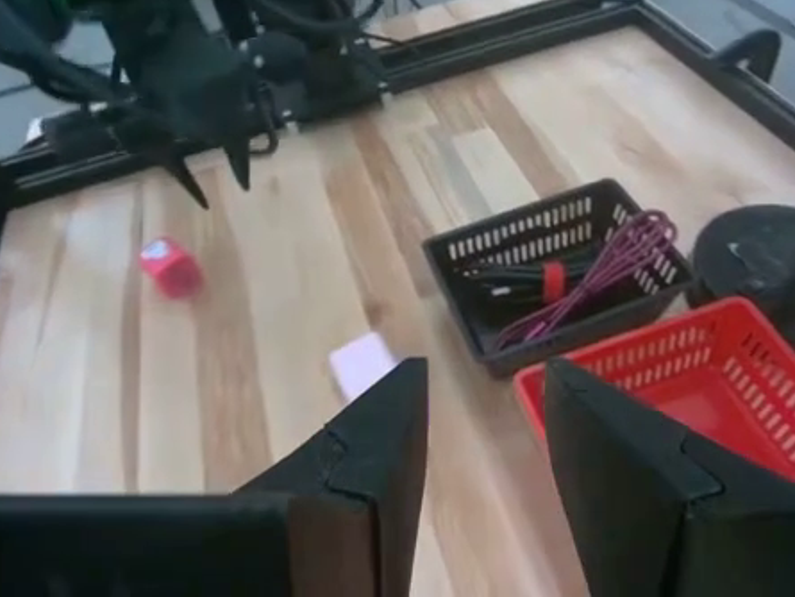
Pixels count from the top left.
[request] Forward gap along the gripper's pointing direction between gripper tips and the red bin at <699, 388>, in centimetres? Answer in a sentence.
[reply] The along-axis distance from the fingertips to the red bin at <699, 388> works out to 23.1 cm.
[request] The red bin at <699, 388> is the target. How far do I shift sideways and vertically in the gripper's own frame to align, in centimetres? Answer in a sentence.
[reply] The alignment correction needed for the red bin at <699, 388> in the gripper's own frame is 16.2 cm right and 14.2 cm down.
